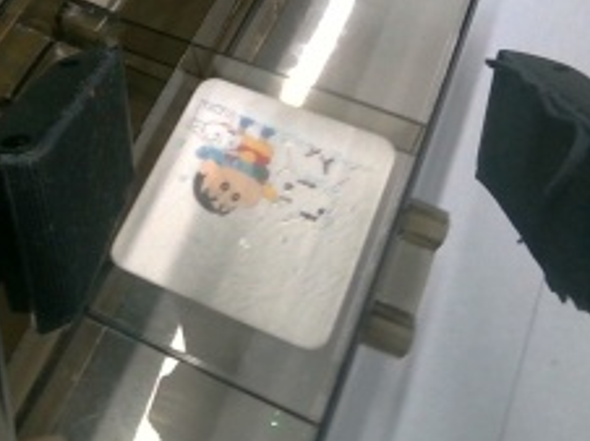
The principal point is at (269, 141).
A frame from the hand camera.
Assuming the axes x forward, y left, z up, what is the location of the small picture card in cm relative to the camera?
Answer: 14.1, 0.6, -2.1
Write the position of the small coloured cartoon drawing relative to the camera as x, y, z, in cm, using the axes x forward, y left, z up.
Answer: 14.5, 0.9, -1.2
